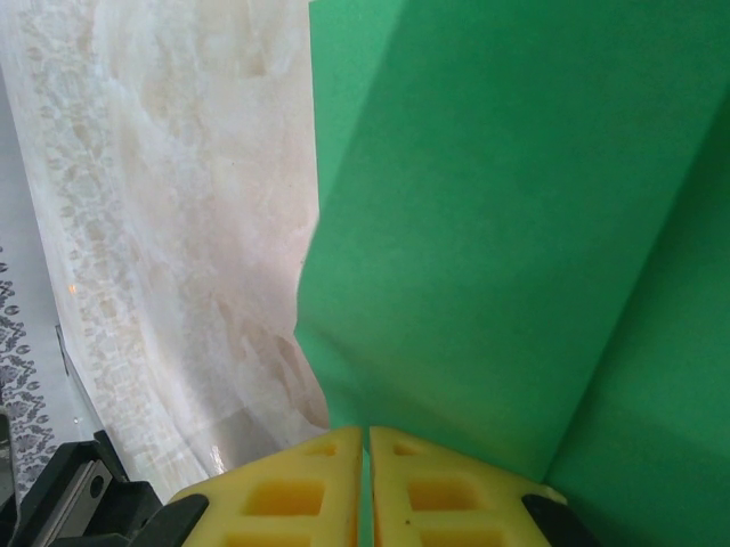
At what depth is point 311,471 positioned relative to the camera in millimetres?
70

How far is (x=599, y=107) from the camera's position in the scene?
5.1 centimetres

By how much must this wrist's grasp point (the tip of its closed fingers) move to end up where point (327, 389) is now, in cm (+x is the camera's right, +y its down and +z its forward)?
(-0.9, -0.9, 1.3)

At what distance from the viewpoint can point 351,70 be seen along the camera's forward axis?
0.252 ft

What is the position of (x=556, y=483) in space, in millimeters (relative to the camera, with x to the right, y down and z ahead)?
(28, 30, 66)

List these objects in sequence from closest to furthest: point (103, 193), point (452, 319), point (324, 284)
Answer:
1. point (452, 319)
2. point (324, 284)
3. point (103, 193)

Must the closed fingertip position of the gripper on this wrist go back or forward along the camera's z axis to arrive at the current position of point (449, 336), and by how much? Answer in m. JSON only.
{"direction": "back", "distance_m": 0.019}

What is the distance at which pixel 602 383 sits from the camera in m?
0.058

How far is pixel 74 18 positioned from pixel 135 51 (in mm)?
79

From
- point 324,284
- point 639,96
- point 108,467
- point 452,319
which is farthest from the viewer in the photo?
point 108,467

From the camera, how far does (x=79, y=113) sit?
23.0cm

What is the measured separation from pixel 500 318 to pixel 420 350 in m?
0.018

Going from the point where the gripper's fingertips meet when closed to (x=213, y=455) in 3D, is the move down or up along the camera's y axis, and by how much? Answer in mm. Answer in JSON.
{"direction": "down", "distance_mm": 40}

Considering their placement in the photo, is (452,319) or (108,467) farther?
(108,467)

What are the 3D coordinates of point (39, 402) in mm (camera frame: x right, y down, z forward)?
(-448, 171, 609)

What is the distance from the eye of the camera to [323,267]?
0.314 feet

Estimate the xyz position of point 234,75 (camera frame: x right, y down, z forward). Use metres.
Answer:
(-0.032, -0.049, 0.107)

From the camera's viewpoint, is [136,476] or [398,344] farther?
[136,476]

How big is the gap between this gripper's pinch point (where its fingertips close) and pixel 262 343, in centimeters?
4.9

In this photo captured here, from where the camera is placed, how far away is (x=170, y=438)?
243 mm

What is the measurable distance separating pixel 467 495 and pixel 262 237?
7.6 cm

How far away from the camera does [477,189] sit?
0.211 ft

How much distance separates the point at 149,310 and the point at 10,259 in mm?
438

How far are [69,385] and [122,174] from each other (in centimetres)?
55.8

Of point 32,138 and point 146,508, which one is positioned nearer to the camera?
point 146,508

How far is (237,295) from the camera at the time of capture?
13.4 cm

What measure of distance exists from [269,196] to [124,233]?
0.465 feet
